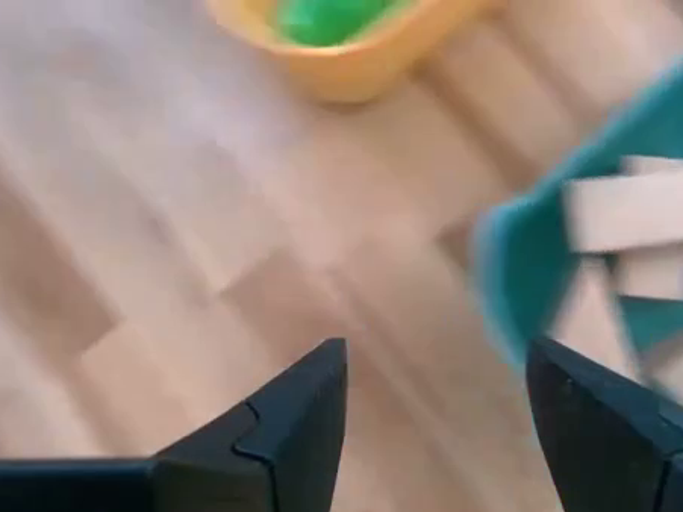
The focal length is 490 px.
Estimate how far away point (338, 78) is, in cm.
18.3
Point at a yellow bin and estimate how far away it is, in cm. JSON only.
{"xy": [344, 73], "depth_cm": 17.6}
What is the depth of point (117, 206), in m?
0.232
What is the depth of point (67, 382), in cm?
22.8
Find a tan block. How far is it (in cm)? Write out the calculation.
Position in the image: (656, 209)
Edges: (647, 175), (655, 244)
Size in the image = √((655 − 647)² + (244 − 175)²) = 69 px
Real size ≈ 2.8 cm
Distance from the camera = focal length × real size / size in the image = 490 × 2.8 / 69 = 19.9 cm
